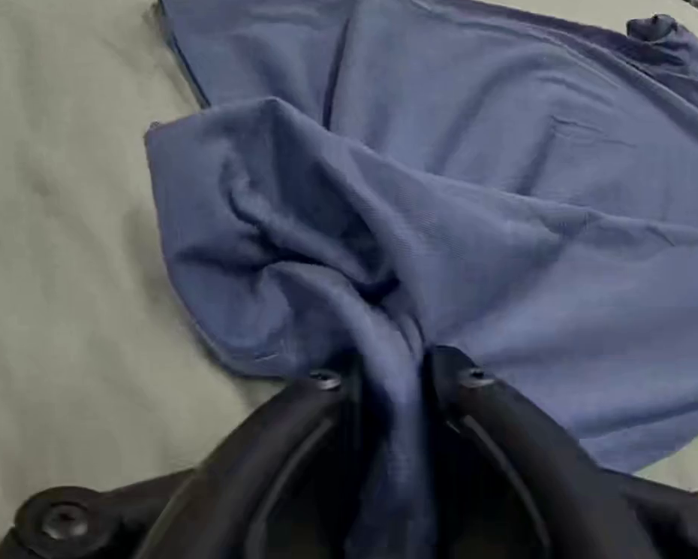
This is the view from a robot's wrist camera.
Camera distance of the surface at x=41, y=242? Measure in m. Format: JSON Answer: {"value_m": 0.133}
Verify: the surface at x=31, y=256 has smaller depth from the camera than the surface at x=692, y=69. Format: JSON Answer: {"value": true}
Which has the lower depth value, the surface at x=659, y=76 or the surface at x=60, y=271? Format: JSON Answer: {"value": "surface at x=60, y=271"}
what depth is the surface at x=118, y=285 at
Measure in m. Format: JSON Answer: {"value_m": 0.137}
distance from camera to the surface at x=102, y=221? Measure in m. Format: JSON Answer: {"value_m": 0.145}
